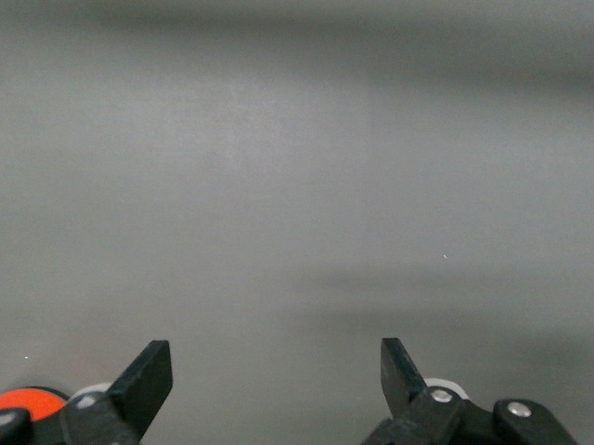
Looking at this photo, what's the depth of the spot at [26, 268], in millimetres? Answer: roughly 587 millimetres
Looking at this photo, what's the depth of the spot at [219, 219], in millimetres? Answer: roughly 576 millimetres
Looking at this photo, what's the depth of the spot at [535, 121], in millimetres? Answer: roughly 557 millimetres
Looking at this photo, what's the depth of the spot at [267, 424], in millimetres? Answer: roughly 619 millimetres
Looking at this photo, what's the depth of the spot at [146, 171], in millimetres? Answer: roughly 567 millimetres
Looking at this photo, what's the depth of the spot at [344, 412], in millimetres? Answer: roughly 616 millimetres
